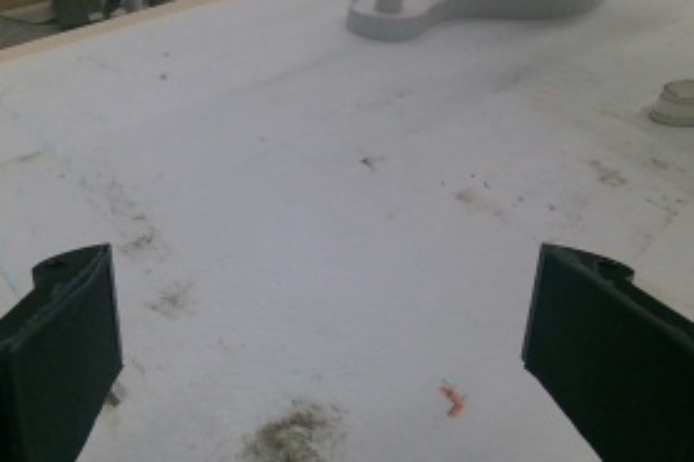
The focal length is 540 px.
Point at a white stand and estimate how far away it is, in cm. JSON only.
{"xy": [393, 13], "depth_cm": 38.8}
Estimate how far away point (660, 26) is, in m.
0.399
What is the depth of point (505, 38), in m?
0.387
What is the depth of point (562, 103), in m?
0.318
